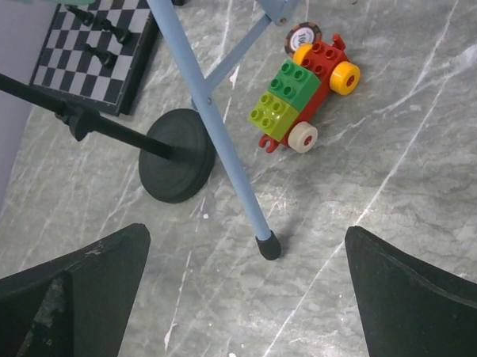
- Figure out whether the poker chip at (304,33) lies left or right of the hand.
- right
- The poker chip at (304,33): still ahead of the fingertips after they advance 6 inches in the direction they face?
- yes
- How far sideways must you move the gripper to be aligned with the multicoloured block toy at (320,73)? Give it in inches.
- right 2.3 inches
- Check whether the small round disc at (173,178) sits less than 20 inches away from the jaw tips.
- yes
- The multicoloured block toy at (320,73) — how far ahead of the fingertips along the approach axis? Give it in inches.
- approx. 7.4 inches
